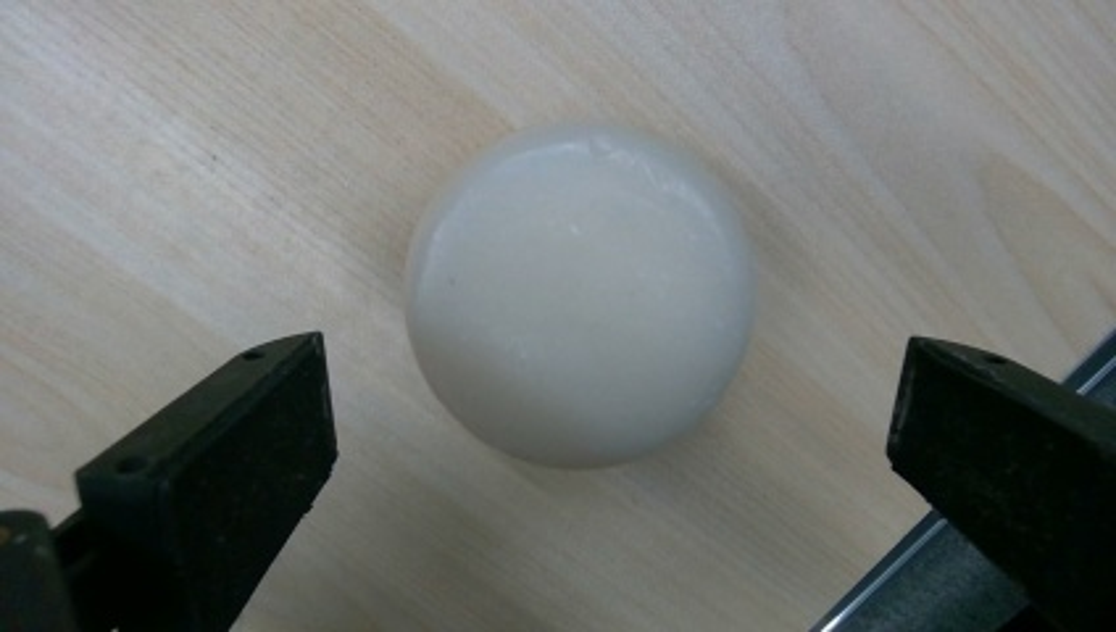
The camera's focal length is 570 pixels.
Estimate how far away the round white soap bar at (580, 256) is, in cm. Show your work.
Actual size ≈ 6.3 cm
Endpoints: (580, 127), (580, 467)
Size in the image = 467 − 127 = 340 px
Distance = focal length × actual size / size in the image = 570 × 6.3 / 340 = 10.6 cm
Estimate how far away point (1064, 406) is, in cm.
6.6
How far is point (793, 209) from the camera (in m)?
0.14
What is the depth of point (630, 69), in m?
0.13
